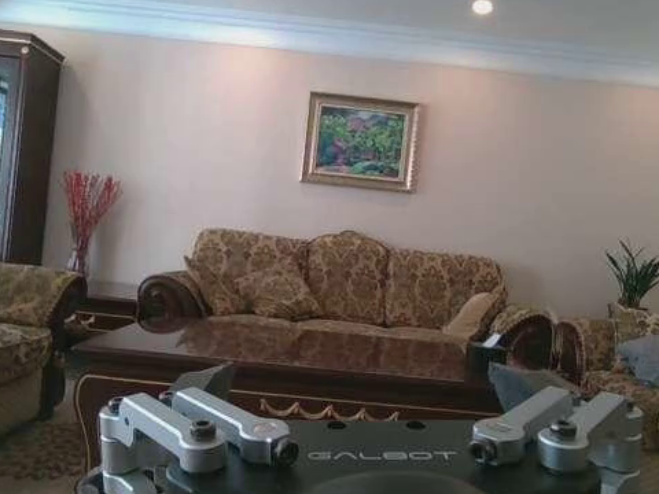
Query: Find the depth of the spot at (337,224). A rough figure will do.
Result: Roughly 3.9 m.
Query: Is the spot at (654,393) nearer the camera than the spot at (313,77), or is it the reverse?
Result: That's the spot at (654,393).
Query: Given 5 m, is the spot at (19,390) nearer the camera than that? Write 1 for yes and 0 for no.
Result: 1
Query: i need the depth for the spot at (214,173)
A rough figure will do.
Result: Estimated at 3.9 m.
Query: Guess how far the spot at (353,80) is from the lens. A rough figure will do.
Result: Roughly 3.9 m from the viewpoint.
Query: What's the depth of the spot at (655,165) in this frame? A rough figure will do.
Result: It's about 3.8 m away.
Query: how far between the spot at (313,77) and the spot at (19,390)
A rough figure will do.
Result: It's about 2.7 m.
